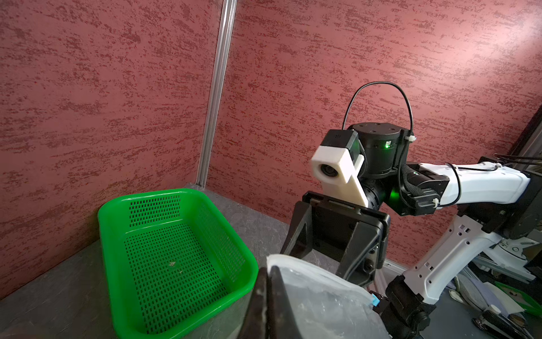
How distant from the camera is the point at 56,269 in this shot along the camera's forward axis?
1.315 ft

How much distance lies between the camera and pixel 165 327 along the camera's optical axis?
0.367m

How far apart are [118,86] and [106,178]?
0.205 metres

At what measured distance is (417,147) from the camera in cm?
65.2

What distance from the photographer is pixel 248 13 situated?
0.681m

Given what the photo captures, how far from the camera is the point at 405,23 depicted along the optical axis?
578mm

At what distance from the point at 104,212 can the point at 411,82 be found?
93.0 cm

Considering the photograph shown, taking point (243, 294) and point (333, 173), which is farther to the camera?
point (243, 294)

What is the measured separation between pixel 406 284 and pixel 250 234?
1.491 feet

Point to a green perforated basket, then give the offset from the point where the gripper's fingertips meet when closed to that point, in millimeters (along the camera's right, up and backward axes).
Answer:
(176, 243), offset (-262, -150, -443)

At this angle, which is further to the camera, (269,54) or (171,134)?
(269,54)

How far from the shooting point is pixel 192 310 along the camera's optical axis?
1.331 ft

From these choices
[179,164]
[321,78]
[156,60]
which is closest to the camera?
[156,60]

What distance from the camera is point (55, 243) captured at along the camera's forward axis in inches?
15.69

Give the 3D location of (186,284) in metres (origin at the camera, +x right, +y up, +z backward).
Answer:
(-0.197, -0.257, -0.451)

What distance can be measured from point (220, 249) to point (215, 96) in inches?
21.59

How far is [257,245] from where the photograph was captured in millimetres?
633

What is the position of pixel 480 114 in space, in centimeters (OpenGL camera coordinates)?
(65.6, 15.5, -58.7)
